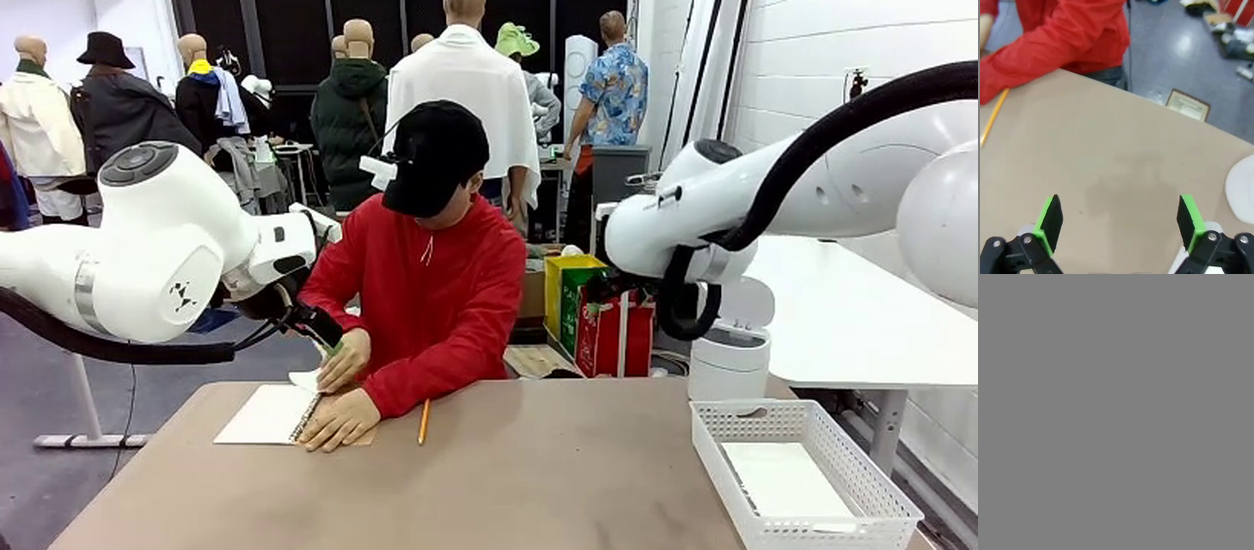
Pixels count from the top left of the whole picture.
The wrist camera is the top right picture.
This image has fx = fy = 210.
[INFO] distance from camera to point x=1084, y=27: 38.4cm
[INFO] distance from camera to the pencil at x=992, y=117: 41.3cm
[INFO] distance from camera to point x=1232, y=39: 131.8cm
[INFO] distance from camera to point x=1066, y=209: 36.5cm
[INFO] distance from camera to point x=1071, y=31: 37.5cm
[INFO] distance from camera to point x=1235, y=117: 130.4cm
